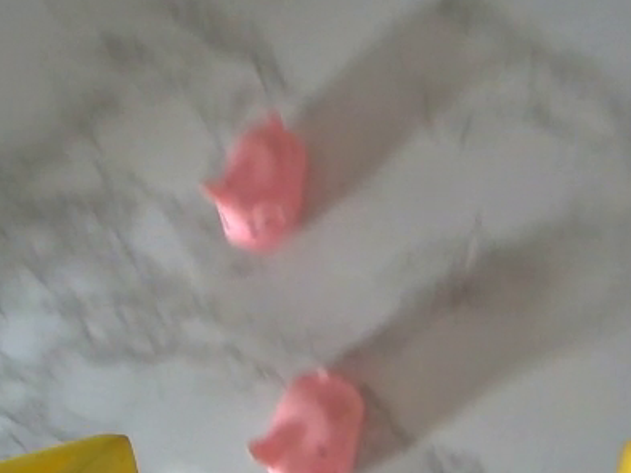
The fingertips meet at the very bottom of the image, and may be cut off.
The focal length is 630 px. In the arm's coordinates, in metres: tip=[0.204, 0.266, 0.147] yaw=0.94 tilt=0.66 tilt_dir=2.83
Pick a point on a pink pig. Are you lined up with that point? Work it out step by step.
Pink pig: pixel (305, 451)
Spot straight below the gripper: (471, 403)
Gap right in the picture ≈ -0.052 m
Gap up in the picture ≈ -0.014 m
Picture right, in the arm's axes = (cos(yaw), sin(yaw)) = (cos(0.94), sin(0.94)) = (0.590, 0.808)
Picture up, in the arm's axes = (-sin(yaw), cos(yaw)) = (-0.808, 0.590)
Move = gap right × picture right + gap up × picture up = -0.052 × (0.590, 0.808) + (-0.014) × (-0.808, 0.590) = (-0.019, -0.050) m
New position = tip + move = (0.204, 0.266) + (-0.019, -0.050) = (0.185, 0.216) m
Length of the move = √((-0.019)² + (-0.050)²) = 0.053 m
Lined up (within 0.02 m)? 0.053 ≥ 0.02, so no
